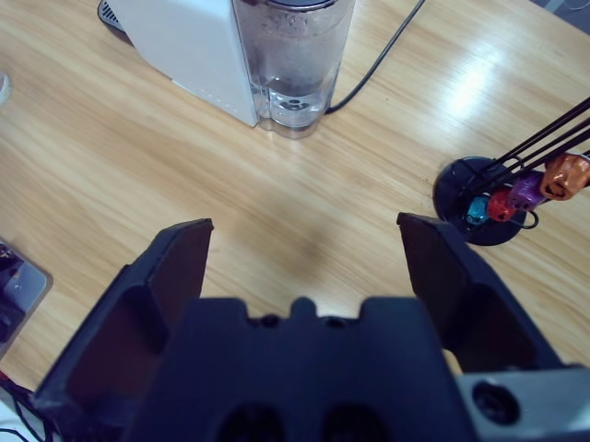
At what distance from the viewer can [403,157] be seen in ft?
1.130

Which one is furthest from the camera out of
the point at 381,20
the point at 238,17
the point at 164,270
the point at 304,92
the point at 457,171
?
the point at 381,20

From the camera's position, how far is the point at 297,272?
31.0 cm

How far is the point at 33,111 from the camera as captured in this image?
33.7cm

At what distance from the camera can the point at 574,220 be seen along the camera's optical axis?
33.6 cm

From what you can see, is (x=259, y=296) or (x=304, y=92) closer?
(x=304, y=92)

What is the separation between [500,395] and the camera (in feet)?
0.153

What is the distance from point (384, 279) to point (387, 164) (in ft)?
0.468

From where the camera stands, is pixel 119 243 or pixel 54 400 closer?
pixel 54 400

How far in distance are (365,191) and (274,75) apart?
0.534 feet

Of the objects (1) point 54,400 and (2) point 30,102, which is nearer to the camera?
(1) point 54,400

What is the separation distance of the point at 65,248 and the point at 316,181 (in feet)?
0.972

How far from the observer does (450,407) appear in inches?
1.63

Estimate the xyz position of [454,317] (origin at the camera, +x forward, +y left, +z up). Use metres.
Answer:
(0.081, -0.045, -0.025)

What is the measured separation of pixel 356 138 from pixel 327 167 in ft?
0.179

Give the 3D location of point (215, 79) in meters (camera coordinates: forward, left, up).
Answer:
(0.291, 0.093, 0.165)

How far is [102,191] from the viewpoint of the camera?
320 millimetres

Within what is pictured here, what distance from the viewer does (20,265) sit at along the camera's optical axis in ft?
0.964

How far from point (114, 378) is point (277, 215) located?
265mm

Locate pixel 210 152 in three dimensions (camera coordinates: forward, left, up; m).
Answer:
(0.335, 0.113, 0.100)

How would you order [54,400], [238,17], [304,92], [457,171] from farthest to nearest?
[457,171], [304,92], [238,17], [54,400]

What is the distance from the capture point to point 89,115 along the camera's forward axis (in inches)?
13.35

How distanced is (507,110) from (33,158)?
608 mm
